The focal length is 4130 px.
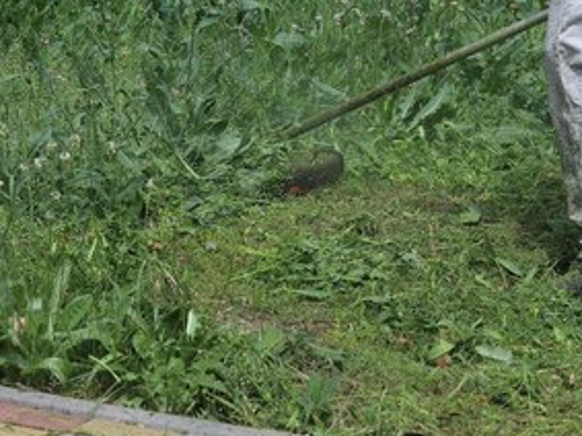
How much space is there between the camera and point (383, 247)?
11.9 meters

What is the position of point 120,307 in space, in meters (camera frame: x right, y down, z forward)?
(-0.42, 0.22, 10.11)

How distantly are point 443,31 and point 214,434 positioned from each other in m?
6.40

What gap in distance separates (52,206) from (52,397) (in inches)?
92.1

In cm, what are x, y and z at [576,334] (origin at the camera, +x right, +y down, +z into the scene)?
(74, 30, 1065)

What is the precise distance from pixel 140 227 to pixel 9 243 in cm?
119

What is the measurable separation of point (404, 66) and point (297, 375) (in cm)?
535

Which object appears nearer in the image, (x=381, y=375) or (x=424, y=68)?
(x=381, y=375)

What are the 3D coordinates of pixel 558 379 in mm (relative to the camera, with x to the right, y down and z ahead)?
(654, 395, 10094)

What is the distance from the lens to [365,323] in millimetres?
10811

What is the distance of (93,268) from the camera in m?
10.8

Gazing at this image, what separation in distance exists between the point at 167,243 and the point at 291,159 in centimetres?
141

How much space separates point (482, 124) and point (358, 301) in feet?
10.6

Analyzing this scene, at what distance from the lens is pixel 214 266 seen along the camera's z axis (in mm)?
11643

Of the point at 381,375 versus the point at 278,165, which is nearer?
the point at 381,375

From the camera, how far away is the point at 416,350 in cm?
1054

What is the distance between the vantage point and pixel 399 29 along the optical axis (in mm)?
15705

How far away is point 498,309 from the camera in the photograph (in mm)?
10961

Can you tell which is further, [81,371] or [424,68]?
[424,68]

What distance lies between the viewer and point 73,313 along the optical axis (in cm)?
1011

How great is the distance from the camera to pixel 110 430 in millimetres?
9435
